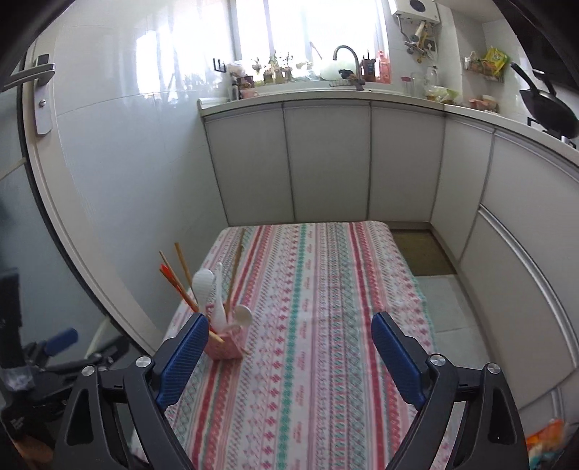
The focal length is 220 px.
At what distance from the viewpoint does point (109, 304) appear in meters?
0.343

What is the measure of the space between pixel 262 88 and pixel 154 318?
1.515 meters

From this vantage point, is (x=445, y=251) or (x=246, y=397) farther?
(x=445, y=251)

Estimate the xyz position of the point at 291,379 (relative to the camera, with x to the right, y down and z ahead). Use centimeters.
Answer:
(0.1, 23.2, 36.8)

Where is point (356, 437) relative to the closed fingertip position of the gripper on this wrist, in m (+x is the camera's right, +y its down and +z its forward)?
(0.108, 0.268, 0.137)

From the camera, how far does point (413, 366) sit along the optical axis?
0.071 metres

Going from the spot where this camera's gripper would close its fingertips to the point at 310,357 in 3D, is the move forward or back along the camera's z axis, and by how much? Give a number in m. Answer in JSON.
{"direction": "forward", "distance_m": 0.271}

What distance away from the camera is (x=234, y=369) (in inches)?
15.32

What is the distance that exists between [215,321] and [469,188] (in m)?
1.047

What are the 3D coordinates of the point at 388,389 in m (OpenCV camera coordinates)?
(0.179, 0.246, 0.325)

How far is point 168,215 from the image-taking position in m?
0.742

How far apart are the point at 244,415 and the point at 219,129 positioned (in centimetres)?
113.6

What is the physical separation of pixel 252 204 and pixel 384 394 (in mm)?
1099

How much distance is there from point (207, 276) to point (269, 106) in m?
0.875

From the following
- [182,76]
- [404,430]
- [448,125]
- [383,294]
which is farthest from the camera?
[448,125]

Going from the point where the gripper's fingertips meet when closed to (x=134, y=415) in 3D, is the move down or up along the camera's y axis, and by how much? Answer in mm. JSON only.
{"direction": "down", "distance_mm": 16}

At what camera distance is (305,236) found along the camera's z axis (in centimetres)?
72.0

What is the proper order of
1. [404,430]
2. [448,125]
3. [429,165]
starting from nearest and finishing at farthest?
[404,430], [448,125], [429,165]

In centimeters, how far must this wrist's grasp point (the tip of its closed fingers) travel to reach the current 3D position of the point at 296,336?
34.0

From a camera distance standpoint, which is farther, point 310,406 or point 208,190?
point 208,190

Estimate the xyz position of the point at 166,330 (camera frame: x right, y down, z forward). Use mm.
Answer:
(-461, 283, 700)

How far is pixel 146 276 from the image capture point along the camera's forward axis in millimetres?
624

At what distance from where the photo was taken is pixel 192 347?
0.094m

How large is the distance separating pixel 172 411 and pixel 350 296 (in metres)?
0.473

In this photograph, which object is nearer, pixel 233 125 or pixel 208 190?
pixel 233 125

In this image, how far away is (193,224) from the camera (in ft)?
3.022

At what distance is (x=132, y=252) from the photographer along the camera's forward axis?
557mm
